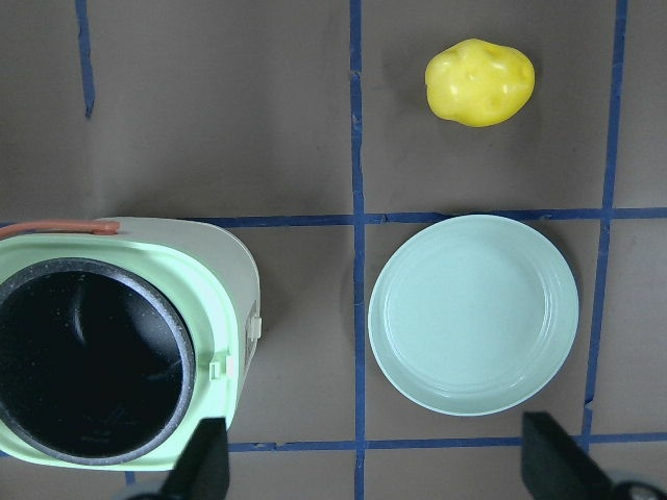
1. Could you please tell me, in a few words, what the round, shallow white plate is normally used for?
Serving or holding food
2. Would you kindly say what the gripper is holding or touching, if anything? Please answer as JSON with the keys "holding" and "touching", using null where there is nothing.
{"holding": null, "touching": null}
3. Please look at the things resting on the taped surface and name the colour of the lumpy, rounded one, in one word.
Yellow
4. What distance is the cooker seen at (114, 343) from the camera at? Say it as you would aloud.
Seventeen inches.
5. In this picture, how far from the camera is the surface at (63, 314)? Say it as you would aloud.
Fifteen inches.
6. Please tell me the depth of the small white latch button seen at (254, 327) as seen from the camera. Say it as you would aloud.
Fifteen inches.
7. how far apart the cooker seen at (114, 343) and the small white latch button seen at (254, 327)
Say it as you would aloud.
Five inches.
